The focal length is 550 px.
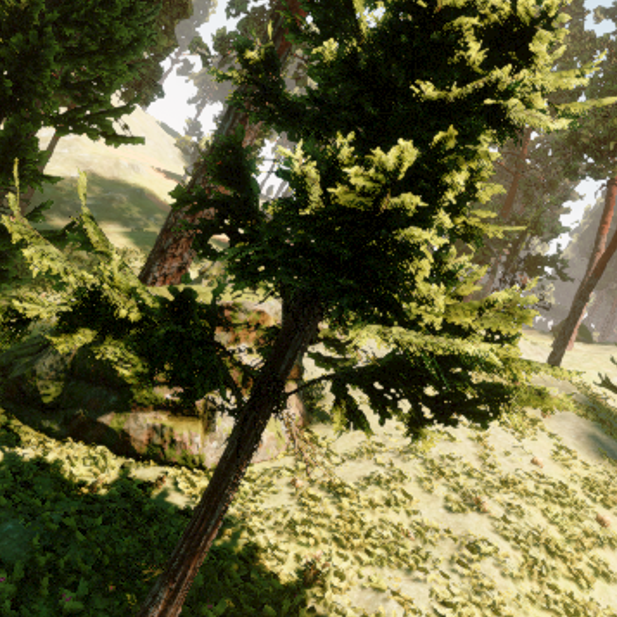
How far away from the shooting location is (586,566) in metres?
16.5

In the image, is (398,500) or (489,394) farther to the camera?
(398,500)

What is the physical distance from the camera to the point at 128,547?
521 inches

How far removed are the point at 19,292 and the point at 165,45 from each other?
64.2 feet

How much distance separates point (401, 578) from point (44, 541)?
8188mm

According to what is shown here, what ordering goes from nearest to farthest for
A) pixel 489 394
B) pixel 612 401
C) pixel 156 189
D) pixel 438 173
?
pixel 438 173, pixel 489 394, pixel 612 401, pixel 156 189

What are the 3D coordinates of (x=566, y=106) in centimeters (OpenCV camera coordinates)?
(421, -337, 885)

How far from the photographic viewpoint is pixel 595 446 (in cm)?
2194

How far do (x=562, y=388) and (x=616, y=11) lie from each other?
36.0m

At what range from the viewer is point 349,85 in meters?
10.4

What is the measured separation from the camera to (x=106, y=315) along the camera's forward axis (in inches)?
339

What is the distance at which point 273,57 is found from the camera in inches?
414

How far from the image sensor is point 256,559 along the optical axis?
13821 millimetres

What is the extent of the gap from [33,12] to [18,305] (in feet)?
32.5

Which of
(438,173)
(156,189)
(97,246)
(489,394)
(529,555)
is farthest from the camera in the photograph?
(156,189)

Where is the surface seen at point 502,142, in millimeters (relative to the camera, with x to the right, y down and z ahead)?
(2768, -2434, 7800)

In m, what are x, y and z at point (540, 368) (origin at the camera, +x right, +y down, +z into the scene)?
(3.89, 0.91, 9.90)

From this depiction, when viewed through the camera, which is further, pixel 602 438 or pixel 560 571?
pixel 602 438

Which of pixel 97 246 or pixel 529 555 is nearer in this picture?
pixel 97 246

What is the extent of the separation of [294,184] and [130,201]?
44739mm

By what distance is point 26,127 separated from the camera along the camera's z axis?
13.4 metres

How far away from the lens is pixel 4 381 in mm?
20485

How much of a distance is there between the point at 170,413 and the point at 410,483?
7.53 meters
